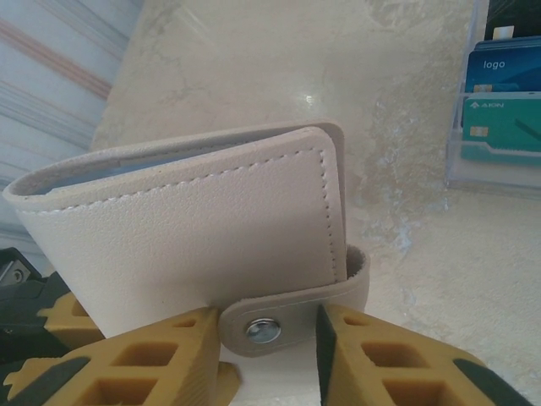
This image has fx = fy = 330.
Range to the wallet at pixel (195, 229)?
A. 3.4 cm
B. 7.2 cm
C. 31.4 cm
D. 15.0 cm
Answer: B
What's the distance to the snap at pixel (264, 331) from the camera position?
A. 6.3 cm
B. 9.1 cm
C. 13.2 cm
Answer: B
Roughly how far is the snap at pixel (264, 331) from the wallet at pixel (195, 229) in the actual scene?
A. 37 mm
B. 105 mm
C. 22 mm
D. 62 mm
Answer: A
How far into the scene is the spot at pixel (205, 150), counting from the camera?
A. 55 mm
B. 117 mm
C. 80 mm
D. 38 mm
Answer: C
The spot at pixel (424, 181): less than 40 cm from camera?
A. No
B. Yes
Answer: B
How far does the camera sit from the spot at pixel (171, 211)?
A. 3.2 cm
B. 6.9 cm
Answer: B
